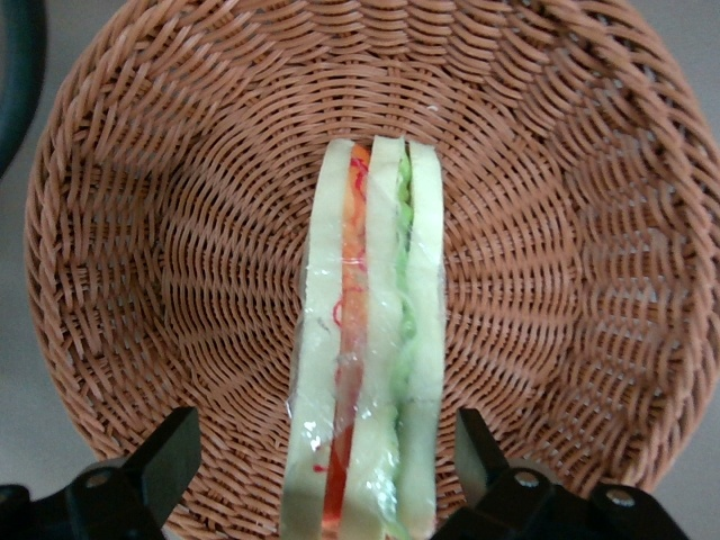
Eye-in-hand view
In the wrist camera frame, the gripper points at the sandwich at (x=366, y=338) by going up.
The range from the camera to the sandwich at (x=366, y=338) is fourteen centimetres.
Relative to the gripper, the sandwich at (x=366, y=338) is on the right.
